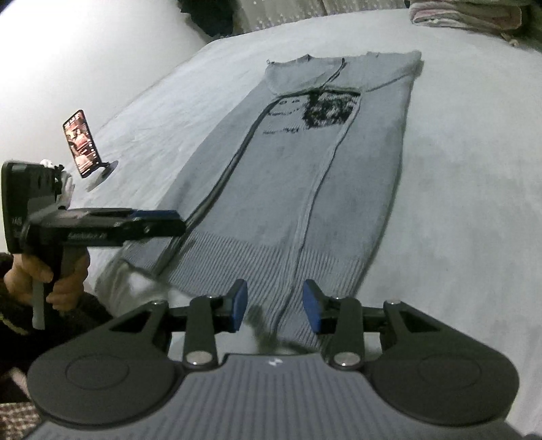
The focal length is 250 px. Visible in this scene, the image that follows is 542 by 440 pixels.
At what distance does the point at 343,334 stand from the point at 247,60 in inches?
33.57

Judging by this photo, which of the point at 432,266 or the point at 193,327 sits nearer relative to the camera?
the point at 193,327

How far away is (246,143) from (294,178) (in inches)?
4.46

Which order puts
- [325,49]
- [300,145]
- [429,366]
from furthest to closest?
[325,49] → [300,145] → [429,366]

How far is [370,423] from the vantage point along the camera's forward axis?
34 millimetres

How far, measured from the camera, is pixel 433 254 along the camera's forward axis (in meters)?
0.144

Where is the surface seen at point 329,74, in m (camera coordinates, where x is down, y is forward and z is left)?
(-0.263, 0.382, -0.098)

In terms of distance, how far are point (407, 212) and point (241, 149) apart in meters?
0.213

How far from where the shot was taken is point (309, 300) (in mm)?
109

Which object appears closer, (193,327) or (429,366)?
(429,366)

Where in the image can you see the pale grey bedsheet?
(474, 169)

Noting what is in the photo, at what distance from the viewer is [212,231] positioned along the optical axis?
230 mm

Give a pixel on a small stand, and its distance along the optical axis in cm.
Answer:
(108, 170), 49.7 cm

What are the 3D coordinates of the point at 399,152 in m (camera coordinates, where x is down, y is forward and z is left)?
(-0.066, 0.206, -0.116)

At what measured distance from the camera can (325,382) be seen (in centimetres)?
4.7

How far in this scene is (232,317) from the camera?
0.292 feet

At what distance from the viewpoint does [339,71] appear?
0.381 m

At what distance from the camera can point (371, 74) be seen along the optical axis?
33.1 cm

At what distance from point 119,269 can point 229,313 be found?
0.233 meters
